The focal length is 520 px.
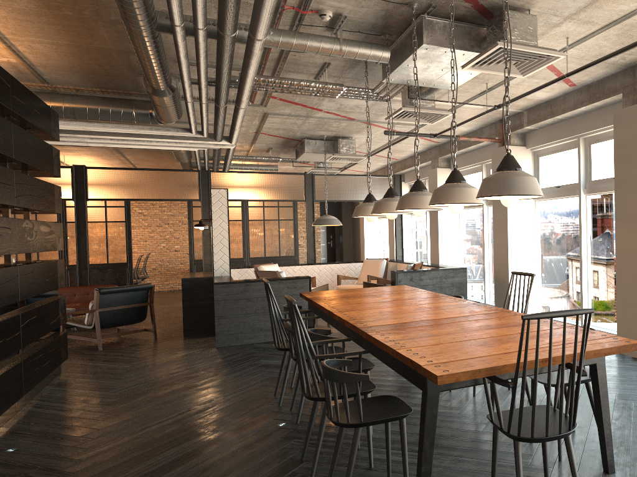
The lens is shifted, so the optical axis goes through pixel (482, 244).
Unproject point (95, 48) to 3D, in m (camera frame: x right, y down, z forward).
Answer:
(-3.45, -1.74, 4.61)

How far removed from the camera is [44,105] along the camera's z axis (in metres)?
5.01

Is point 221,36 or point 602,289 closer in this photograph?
point 221,36

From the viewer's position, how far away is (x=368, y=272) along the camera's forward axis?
33.2 ft

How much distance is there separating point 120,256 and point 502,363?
35.8ft

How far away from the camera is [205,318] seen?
7.50 meters

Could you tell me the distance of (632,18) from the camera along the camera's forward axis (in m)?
4.25

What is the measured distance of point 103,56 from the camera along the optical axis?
15.7 ft

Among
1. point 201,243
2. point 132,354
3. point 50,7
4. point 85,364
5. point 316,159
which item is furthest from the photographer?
point 201,243

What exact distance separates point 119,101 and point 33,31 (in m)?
1.74

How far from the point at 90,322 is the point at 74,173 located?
13.1 ft

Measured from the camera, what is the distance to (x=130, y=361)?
232 inches

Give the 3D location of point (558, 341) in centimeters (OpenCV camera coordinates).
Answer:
(40, 52, 273)

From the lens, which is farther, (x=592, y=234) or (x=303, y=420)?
(x=592, y=234)

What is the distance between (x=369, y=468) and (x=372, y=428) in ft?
1.77

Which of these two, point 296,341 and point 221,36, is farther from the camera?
point 221,36

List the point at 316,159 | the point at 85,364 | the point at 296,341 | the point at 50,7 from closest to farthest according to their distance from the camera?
the point at 296,341
the point at 50,7
the point at 85,364
the point at 316,159

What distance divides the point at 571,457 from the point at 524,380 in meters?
0.51

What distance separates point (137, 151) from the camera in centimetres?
996

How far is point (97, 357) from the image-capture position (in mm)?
6152

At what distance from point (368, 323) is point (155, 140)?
530 cm

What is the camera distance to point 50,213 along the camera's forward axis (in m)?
5.31

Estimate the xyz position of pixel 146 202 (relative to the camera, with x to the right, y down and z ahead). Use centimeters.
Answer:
(-891, -109, 1371)
